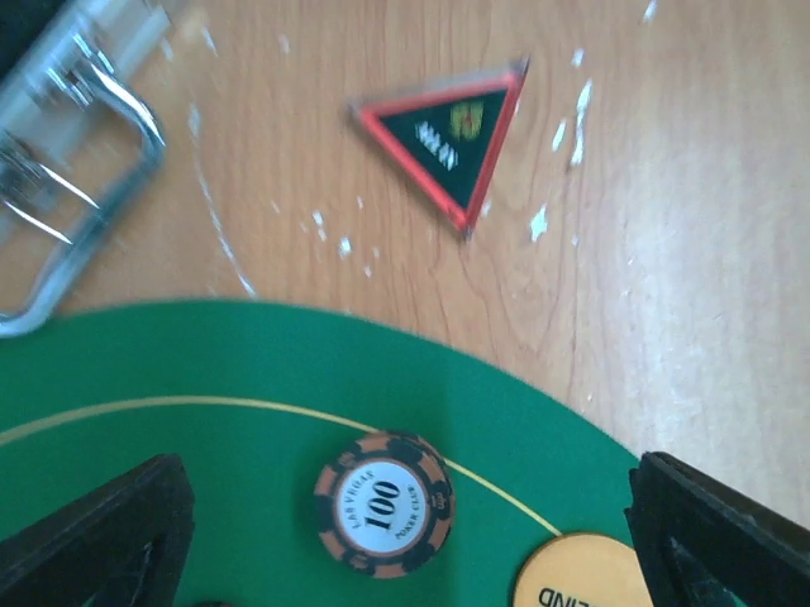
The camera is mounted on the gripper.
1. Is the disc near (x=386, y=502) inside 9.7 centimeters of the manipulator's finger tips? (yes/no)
yes
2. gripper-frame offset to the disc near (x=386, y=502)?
0.6 centimeters left / 4.1 centimeters down / 3.5 centimeters forward
